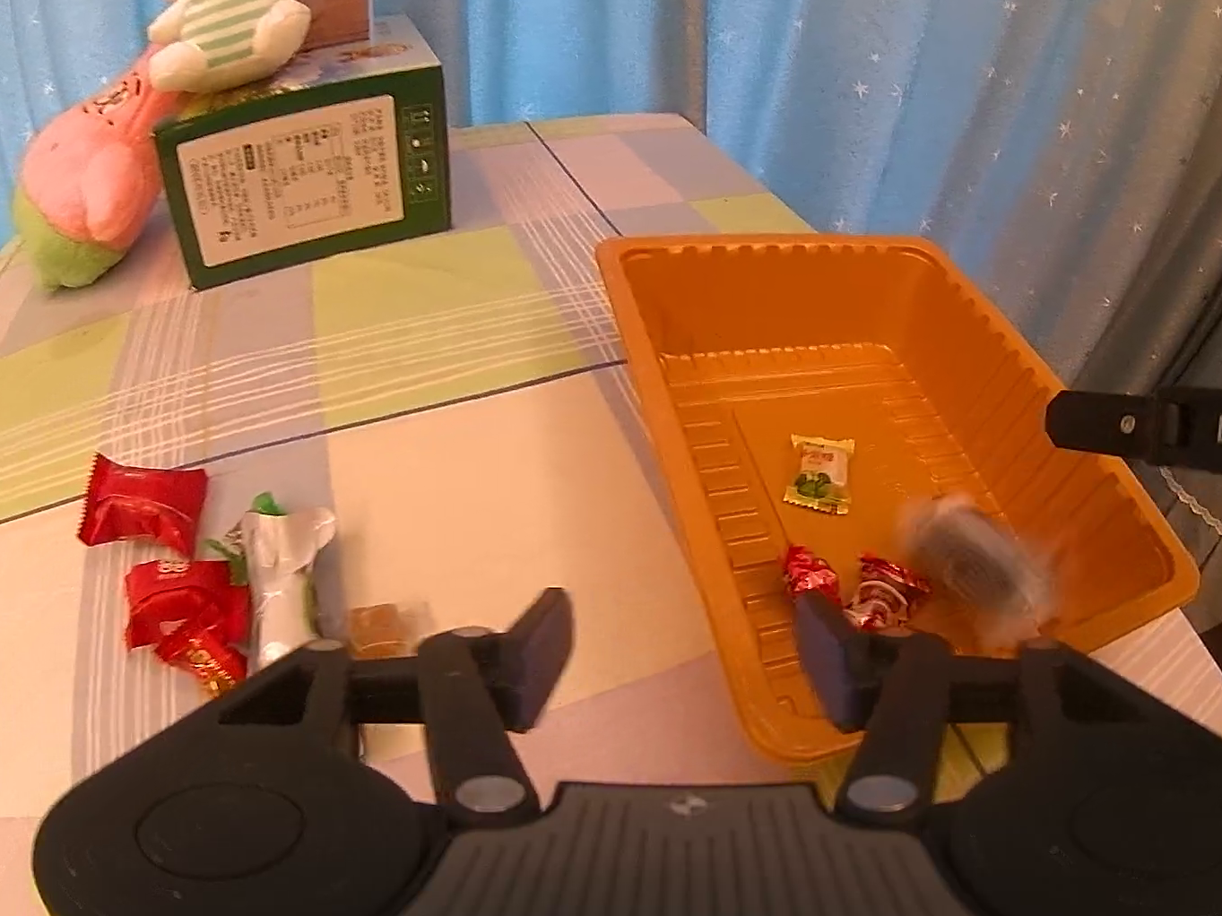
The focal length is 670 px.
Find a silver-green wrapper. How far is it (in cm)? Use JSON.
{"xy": [280, 580], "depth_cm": 22.4}
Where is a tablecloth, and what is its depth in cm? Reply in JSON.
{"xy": [364, 374], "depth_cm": 33.7}
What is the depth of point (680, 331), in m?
0.37
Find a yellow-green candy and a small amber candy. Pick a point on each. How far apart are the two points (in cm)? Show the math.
Yellow-green candy: at (820, 478), depth ≈ 31.0 cm
Small amber candy: at (377, 626), depth ≈ 23.1 cm
Difference in the image plane ≈ 19.0 cm
Depth difference = 31.0 − 23.1 = 7.9 cm
Straight-line distance = √(difference in the image plane² + depth difference²) = √(19.0² + 7.9²) = 20.6 cm
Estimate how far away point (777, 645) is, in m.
0.26
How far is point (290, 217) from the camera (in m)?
0.38
